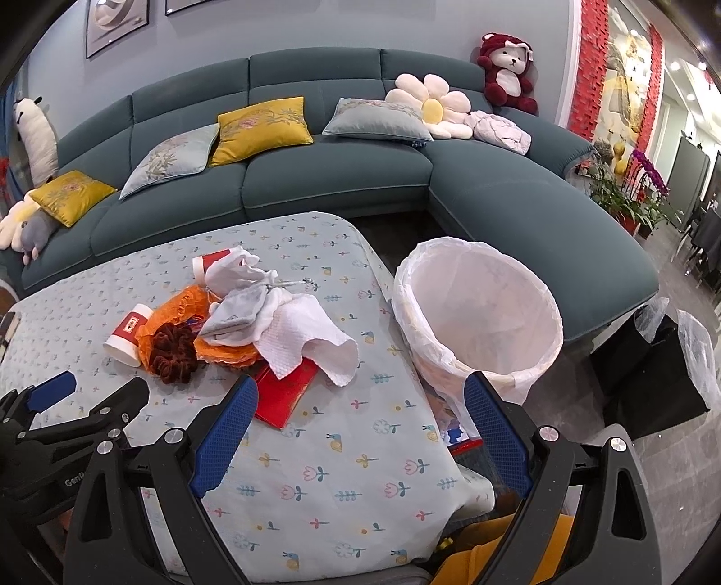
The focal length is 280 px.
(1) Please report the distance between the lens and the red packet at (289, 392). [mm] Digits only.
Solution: 286
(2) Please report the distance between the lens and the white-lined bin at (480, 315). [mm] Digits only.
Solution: 505
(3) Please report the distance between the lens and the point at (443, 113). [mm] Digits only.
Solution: 1215
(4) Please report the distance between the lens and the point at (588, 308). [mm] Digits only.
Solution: 497
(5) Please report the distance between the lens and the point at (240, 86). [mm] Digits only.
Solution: 1018
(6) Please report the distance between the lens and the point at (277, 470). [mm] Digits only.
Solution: 230
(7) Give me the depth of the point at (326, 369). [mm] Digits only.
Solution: 301
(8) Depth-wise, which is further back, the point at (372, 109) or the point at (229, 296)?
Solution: point at (372, 109)
